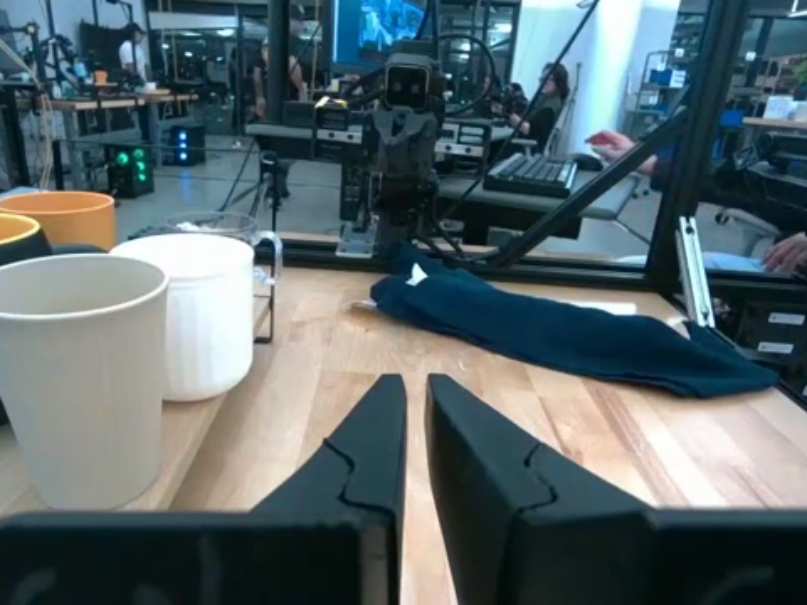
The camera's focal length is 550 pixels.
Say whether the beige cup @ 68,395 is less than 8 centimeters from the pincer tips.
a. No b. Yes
a.

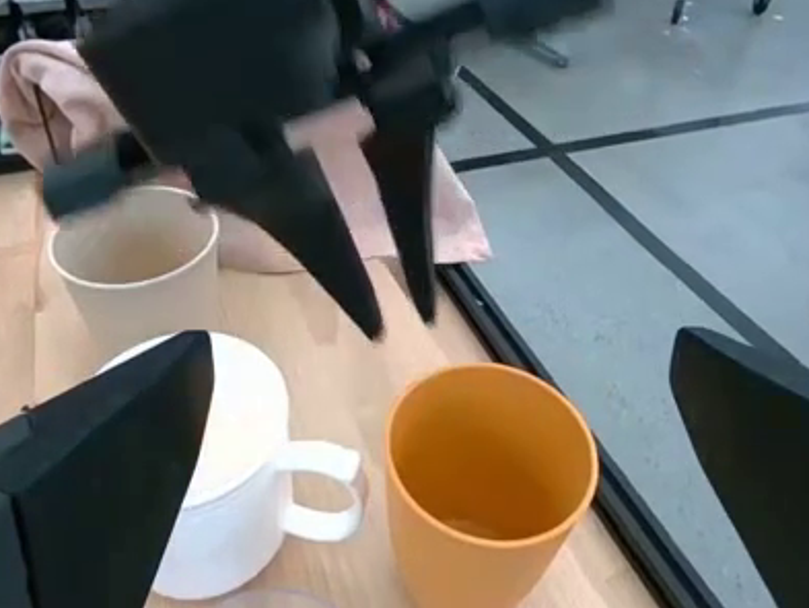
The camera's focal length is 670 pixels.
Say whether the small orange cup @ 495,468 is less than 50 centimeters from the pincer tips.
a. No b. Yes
b.

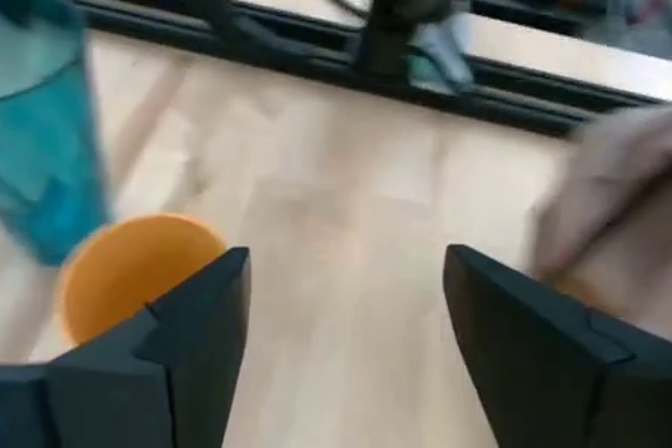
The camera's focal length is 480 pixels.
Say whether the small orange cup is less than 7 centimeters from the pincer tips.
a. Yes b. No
b.

